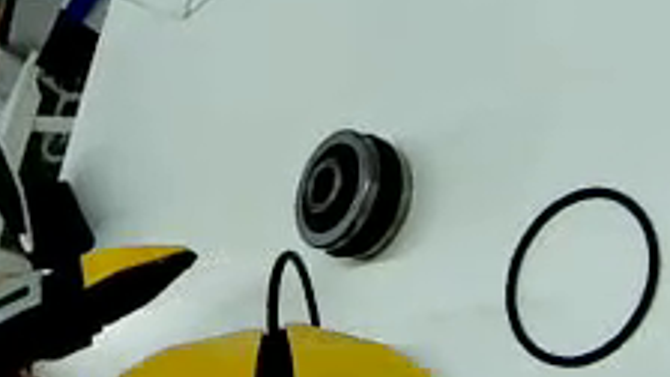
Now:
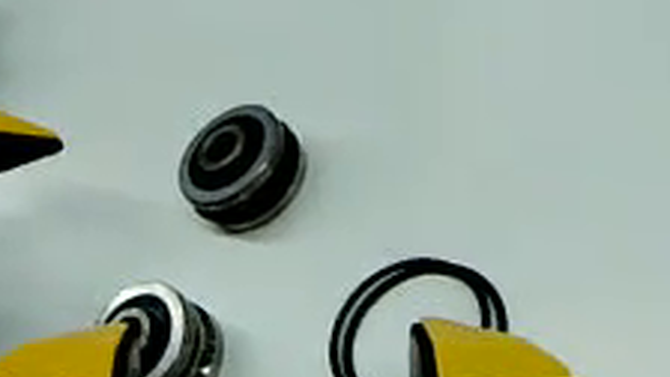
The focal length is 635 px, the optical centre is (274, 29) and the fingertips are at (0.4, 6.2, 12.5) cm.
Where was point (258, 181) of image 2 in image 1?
[369, 199]
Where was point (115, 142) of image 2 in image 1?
[237, 227]
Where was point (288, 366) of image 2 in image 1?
[473, 359]
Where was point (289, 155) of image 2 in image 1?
[388, 163]
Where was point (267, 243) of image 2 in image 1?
[405, 254]
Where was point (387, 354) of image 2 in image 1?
[559, 307]
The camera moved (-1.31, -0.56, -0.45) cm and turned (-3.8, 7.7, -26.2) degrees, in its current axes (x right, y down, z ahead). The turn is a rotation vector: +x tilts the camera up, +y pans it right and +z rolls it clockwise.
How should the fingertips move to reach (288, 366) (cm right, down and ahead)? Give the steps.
Same point in image 1: (473, 359)
Lens distortion: large, but it mostly cancels out here
With the camera's turn undone = (473, 359) rotated by (3.8, -7.7, 26.2) degrees = (234, 336)
Parallax in x = 234 − 288 = -54 px
Pixels from centre = 234 − 274 = -40 px
Depth = (focal length × move right − pixels from centre × move ahead) / parallax = (635 × (-1.31) − (-40) × (-0.45)) / (-54) = (-831.85 − 18) / (-54) = -849.85 / (-54) = 15.7 cm
Right of the camera ≈ 0.4 cm
Down from the camera ≈ 9.3 cm
From the fingertips = (right, down, depth) − fingertips = (0.4, 9.3, 15.7) − (0.4, 6.2, 12.5) = (0.0, 3.1, 3.2) cm
Would closing now pinch that exact spot? no
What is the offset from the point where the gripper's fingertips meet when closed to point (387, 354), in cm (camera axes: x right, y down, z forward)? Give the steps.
Same point in image 1: (559, 307)
Lens distortion: too large to triangulate
Depth by eye ≈ 14.6 cm
Right of the camera ≈ 2.9 cm
Down from the camera ≈ 8.3 cm
From the fingertips = (right, down, depth) − fingertips = (2.9, 8.3, 14.6) − (0.4, 6.2, 12.5) = (2.5, 2.1, 2.1) cm
Would closing now pinch that exact spot? no
